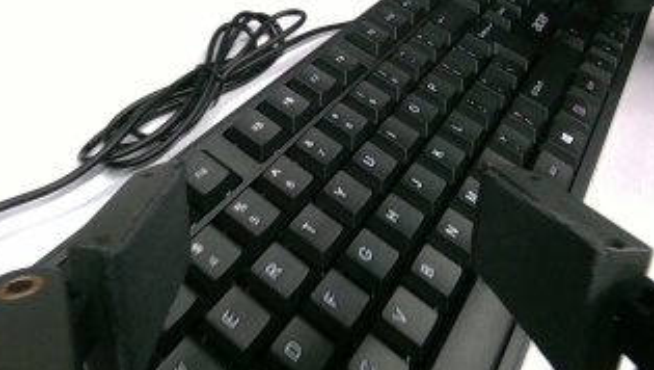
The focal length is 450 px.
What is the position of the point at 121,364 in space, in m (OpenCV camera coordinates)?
(-0.031, 0.027, 0.067)

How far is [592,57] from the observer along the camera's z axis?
0.248 metres

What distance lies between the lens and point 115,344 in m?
0.066

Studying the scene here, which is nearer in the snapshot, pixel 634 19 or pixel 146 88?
pixel 146 88

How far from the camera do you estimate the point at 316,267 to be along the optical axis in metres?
0.144

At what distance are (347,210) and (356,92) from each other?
59 mm

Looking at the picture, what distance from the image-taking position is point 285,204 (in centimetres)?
15.3

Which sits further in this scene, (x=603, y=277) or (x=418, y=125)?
(x=418, y=125)

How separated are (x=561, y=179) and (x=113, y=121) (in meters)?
0.182

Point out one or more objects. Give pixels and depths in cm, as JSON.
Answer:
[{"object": "keys", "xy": [341, 194], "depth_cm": 15.8}]

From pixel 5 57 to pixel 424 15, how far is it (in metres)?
0.208

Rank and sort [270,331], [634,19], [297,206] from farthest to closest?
[634,19] > [297,206] > [270,331]

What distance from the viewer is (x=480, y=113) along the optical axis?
0.655 feet

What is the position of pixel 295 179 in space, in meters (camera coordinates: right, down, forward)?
(-0.011, -0.002, 0.156)

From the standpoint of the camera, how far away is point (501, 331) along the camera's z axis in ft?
0.478

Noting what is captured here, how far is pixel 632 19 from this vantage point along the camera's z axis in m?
0.283

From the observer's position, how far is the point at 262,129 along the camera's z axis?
0.166 m

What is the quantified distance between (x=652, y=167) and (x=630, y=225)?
0.147 ft
